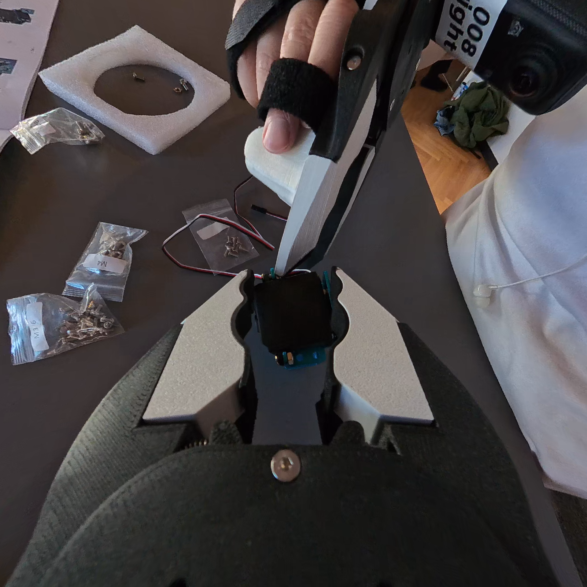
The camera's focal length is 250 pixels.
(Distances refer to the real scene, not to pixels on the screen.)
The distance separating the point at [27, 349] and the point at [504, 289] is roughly 33.4 cm.
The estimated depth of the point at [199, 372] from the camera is 7.4 cm.
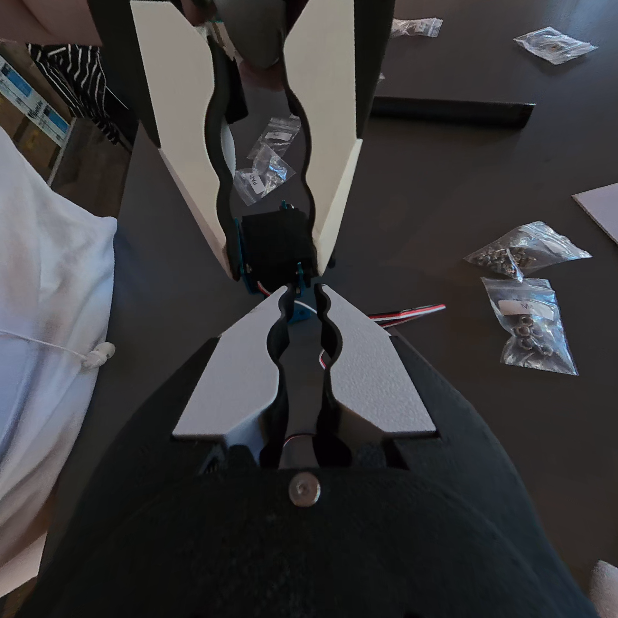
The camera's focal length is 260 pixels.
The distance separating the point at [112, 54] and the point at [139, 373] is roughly 18.3 cm.
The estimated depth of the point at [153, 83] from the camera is 9.3 cm.
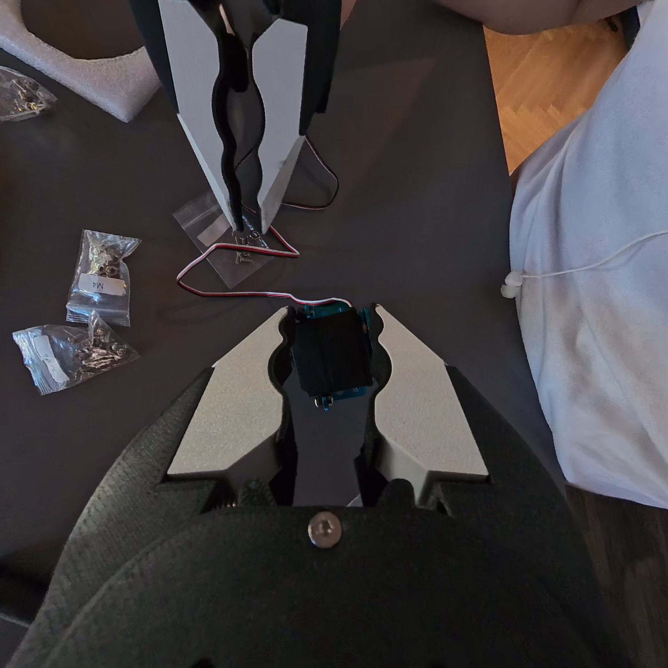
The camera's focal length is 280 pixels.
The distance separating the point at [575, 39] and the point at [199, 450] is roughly 266.1 cm.
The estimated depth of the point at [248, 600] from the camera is 4.2 cm.
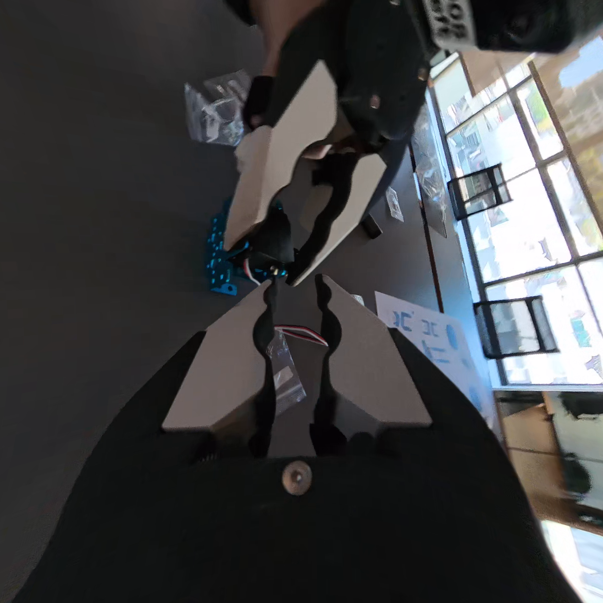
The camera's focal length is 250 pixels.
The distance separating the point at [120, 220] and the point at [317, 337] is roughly 17.5 cm.
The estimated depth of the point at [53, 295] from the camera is 13.3 cm.
